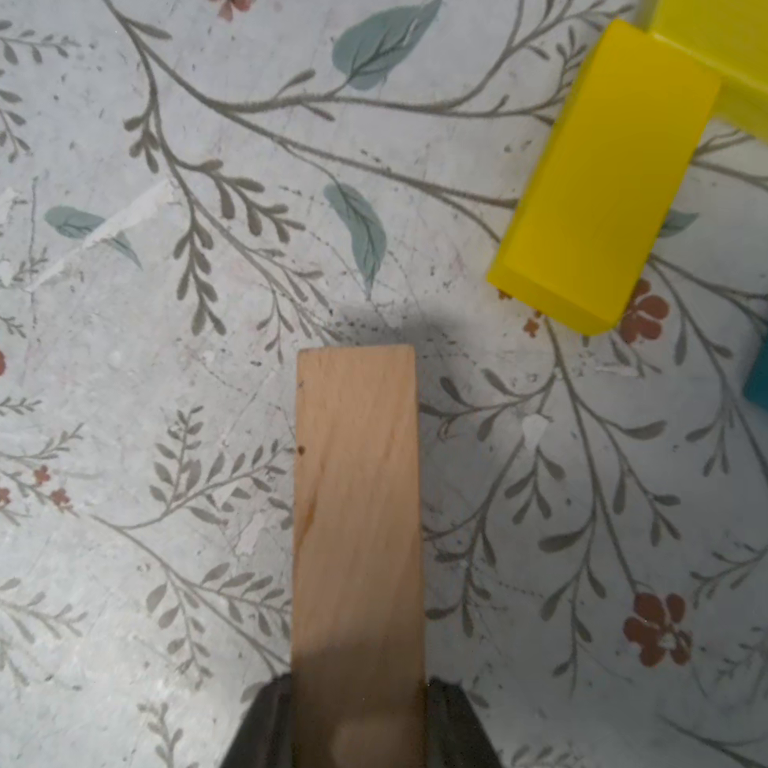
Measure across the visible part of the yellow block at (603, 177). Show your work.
Real span ≈ 3.1 cm
Opposite edges: (545, 151), (669, 208)
Apparent span = sqrt((669 - 545)^2 + (208 - 151)^2) = 136 px
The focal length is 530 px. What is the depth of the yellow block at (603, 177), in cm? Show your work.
Depth = focal length * real span / apparent span = 530 * 3.1 / 136 = 12.1 cm
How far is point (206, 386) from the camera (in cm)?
12.9
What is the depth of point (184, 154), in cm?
12.9
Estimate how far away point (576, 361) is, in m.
0.13
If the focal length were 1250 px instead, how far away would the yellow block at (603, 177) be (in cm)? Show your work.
Depth = focal length * real span / apparent span = 1250 * 3.1 / 136 = 28.5 cm
